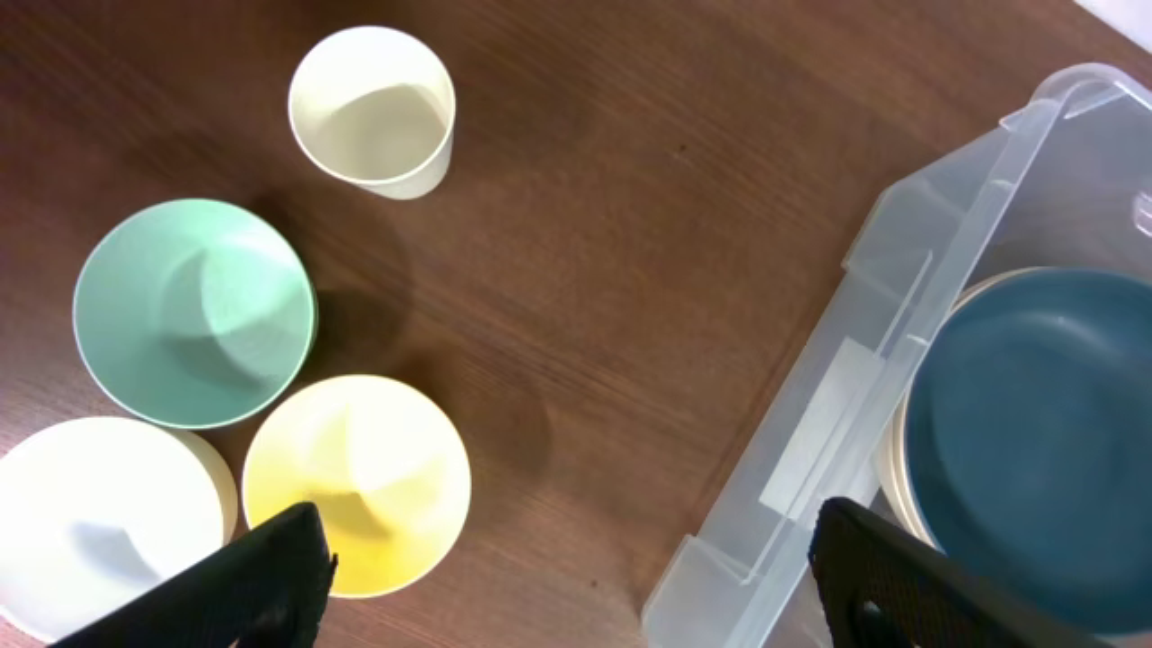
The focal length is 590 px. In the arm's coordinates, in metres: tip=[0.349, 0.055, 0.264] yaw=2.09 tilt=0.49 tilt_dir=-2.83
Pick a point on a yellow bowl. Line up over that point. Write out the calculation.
Yellow bowl: pixel (357, 449)
Where the gripper would land: (528, 390)
Offset right in the image: about -0.105 m
Offset up in the image: about -0.036 m
Image right, in the arm's axes = (cos(yaw), sin(yaw)) = (cos(2.09), sin(2.09)) = (-0.496, 0.868)
Image up, in the arm's axes = (-sin(yaw), cos(yaw)) = (-0.868, -0.496)
Move = offset right * image right + offset up * image up = -0.105 * (-0.496, 0.868) + (-0.036) * (-0.868, -0.496) = (0.083, -0.073) m
Target = tip + move = (0.349, 0.055) + (0.083, -0.073) = (0.432, -0.018) m
Distance to move = sqrt(0.083^2 + (-0.073)^2) = 0.111 m
Already lined up (within 0.02 m)? 0.111 >= 0.02, so no
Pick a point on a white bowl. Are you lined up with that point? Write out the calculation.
White bowl: pixel (117, 486)
Where the gripper would land: (528, 390)
Offset right in the image: about -0.241 m
Offset up in the image: about -0.057 m
Image right, in the arm's axes = (cos(yaw), sin(yaw)) = (cos(2.09), sin(2.09)) = (-0.496, 0.868)
Image up, in the arm's axes = (-sin(yaw), cos(yaw)) = (-0.868, -0.496)
Move = offset right * image right + offset up * image up = -0.241 * (-0.496, 0.868) + (-0.057) * (-0.868, -0.496) = (0.169, -0.181) m
Target = tip + move = (0.349, 0.055) + (0.169, -0.181) = (0.518, -0.126) m
Distance to move = sqrt(0.169^2 + (-0.181)^2) = 0.248 m
Lined up (within 0.02 m)? 0.248 >= 0.02, so no
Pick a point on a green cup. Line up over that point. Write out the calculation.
Green cup: pixel (193, 305)
Where the gripper would land: (528, 390)
Offset right in the image: about -0.201 m
Offset up in the image: about 0.051 m
Image right, in the arm's axes = (cos(yaw), sin(yaw)) = (cos(2.09), sin(2.09)) = (-0.496, 0.868)
Image up, in the arm's axes = (-sin(yaw), cos(yaw)) = (-0.868, -0.496)
Move = offset right * image right + offset up * image up = -0.201 * (-0.496, 0.868) + 0.051 * (-0.868, -0.496) = (0.055, -0.200) m
Target = tip + move = (0.349, 0.055) + (0.055, -0.200) = (0.404, -0.145) m
Distance to move = sqrt(0.055^2 + (-0.200)^2) = 0.207 m
Already lined up (within 0.02 m)? 0.207 >= 0.02, so no
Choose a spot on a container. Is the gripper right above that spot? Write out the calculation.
Container: pixel (1034, 198)
Where the gripper would land: (528, 390)
Offset right in the image: about 0.291 m
Offset up in the image: about 0.117 m
Image right, in the arm's axes = (cos(yaw), sin(yaw)) = (cos(2.09), sin(2.09)) = (-0.496, 0.868)
Image up, in the arm's axes = (-sin(yaw), cos(yaw)) = (-0.868, -0.496)
Move = offset right * image right + offset up * image up = 0.291 * (-0.496, 0.868) + 0.117 * (-0.868, -0.496) = (-0.246, 0.195) m
Target = tip + move = (0.349, 0.055) + (-0.246, 0.195) = (0.103, 0.250) m
Distance to move = sqrt((-0.246)^2 + 0.195^2) = 0.314 m
Lined up (within 0.02 m)? 0.314 >= 0.02, so no
